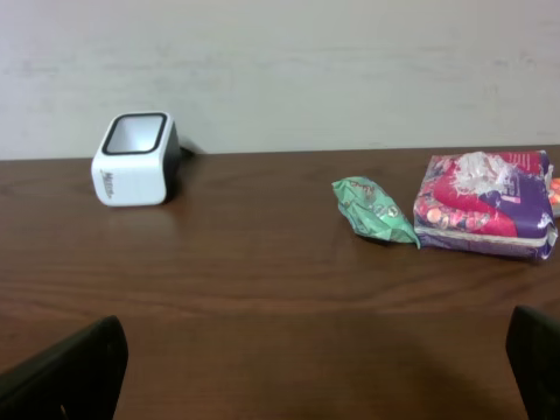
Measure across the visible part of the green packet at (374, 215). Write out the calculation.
Physical size ~ 5.1 cm
Endpoints: (355, 231), (393, 202)
Apparent size = sqrt((393 - 355)**2 + (231 - 202)**2) = 48 px
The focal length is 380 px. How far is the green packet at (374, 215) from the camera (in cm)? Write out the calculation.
Depth = focal length * physical size / apparent size = 380 * 5.1 / 48 = 40.4 cm
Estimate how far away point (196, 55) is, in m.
0.536
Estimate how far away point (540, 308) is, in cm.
31.4
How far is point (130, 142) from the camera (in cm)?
47.5
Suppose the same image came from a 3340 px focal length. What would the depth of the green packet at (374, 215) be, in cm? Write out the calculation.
Depth = focal length * physical size / apparent size = 3340 * 5.1 / 48 = 354.9 cm
